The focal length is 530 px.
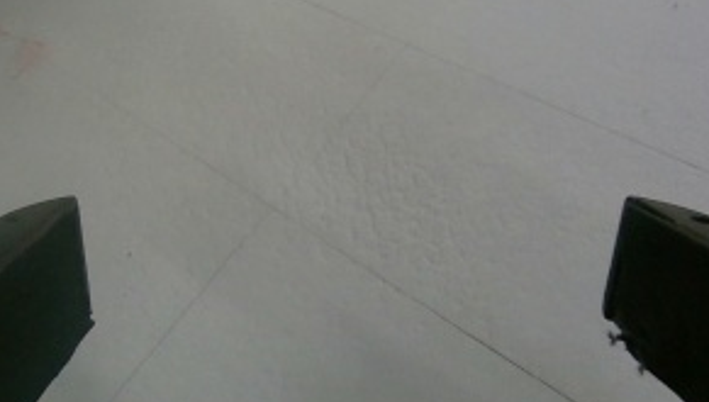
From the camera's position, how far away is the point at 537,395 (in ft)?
0.535

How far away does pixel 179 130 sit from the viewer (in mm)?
214

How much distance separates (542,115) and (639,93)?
0.123 feet

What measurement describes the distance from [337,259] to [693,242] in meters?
0.118

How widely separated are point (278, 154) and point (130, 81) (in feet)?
0.273

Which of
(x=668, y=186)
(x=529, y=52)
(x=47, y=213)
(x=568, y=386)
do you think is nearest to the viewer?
(x=47, y=213)

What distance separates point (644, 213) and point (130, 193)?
17.6 centimetres

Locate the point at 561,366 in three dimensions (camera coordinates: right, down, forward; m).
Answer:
(0.061, 0.049, 0.167)

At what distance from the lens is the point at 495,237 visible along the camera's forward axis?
18.6cm

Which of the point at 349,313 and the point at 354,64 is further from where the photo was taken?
the point at 354,64

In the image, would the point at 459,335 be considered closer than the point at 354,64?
Yes

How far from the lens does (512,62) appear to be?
22.0cm

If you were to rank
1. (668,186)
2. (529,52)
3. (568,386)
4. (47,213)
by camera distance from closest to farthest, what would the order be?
1. (47,213)
2. (568,386)
3. (668,186)
4. (529,52)

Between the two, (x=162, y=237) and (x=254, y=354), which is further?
(x=162, y=237)

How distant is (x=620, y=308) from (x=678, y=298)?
13 millimetres

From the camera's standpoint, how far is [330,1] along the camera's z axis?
24.3cm

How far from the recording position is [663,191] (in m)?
0.192

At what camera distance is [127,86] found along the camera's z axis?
0.227m

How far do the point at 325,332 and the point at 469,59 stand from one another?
12.5 centimetres

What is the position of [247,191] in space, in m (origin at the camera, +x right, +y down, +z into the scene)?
(-0.041, -0.004, 0.200)

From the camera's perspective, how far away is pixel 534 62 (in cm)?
22.0

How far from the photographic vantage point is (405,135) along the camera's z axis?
20.7 centimetres

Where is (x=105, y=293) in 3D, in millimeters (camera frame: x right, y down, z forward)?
(-90, 34, 183)
